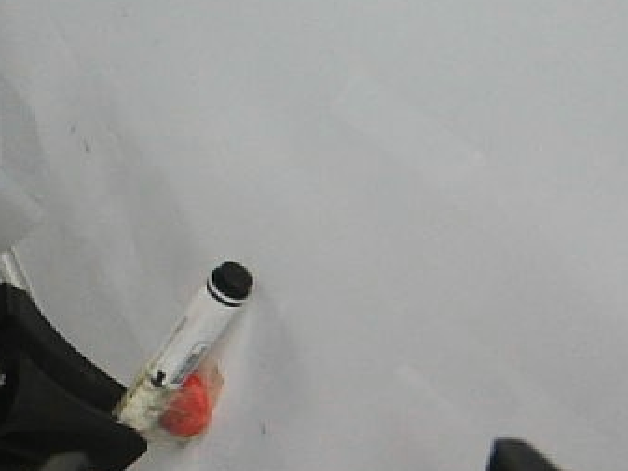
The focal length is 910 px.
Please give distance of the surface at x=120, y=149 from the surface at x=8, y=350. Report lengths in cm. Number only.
12.8
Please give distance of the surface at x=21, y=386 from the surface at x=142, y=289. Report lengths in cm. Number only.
10.8
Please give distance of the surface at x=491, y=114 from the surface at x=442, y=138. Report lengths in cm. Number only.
1.8
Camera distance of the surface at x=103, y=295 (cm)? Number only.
42.3
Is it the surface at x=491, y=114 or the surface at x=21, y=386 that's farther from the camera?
surface at x=21, y=386
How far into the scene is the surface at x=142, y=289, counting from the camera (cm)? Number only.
38.9
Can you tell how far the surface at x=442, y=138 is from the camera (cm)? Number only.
23.8
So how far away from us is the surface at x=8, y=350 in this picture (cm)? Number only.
29.6
